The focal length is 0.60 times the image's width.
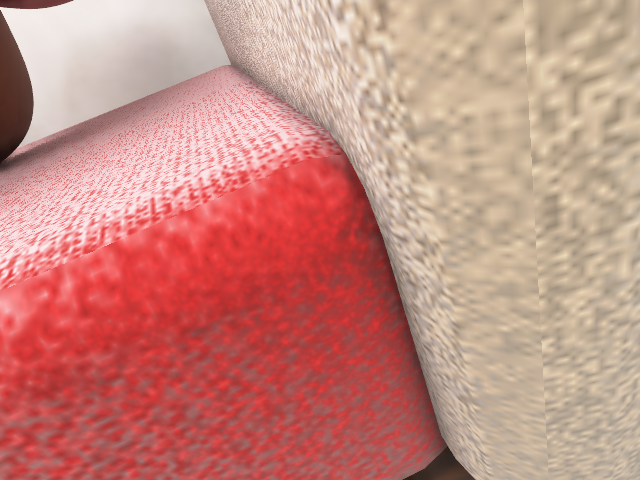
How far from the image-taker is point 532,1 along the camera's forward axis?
0.460 ft

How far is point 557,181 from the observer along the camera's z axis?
0.580 feet

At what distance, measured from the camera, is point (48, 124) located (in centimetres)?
155.9

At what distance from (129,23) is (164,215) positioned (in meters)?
1.57

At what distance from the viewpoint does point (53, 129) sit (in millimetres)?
1571

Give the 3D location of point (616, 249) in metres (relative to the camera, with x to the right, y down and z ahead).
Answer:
(0.149, 0.005, 0.197)

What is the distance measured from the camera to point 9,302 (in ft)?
0.88

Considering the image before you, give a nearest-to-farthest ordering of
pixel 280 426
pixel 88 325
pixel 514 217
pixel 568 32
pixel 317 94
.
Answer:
pixel 568 32, pixel 514 217, pixel 88 325, pixel 317 94, pixel 280 426

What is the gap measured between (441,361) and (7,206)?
0.52 meters

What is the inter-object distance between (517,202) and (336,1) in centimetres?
13.0

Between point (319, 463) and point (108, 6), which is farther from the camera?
point (108, 6)

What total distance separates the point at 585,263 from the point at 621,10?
11.5 centimetres

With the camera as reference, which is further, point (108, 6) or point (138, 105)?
point (108, 6)

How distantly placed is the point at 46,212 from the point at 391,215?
0.33m

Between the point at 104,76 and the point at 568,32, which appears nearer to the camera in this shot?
the point at 568,32

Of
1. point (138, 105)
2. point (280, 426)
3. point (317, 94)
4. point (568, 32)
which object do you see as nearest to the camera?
point (568, 32)

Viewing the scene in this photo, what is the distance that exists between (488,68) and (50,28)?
1.80m

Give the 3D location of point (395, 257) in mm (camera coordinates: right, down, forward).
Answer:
(55, 13, 287)

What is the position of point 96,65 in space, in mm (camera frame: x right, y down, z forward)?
(-865, -676, 1516)

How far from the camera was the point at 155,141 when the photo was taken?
1.662ft

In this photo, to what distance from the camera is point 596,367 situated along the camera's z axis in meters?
0.24

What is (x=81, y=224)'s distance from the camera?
0.996 feet

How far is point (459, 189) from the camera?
19.6 cm
